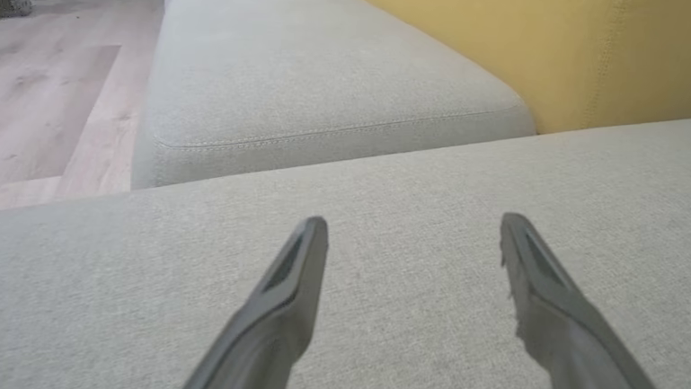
### Camera-to-spot at (x=567, y=22) range?
60cm

### Compute the depth of the spot at (x=419, y=161) in camera coordinates.
40cm

### How far is the spot at (x=412, y=236) from the spot at (x=233, y=9)?
89cm

### what is distance of the spot at (x=228, y=95) to the camera
59cm

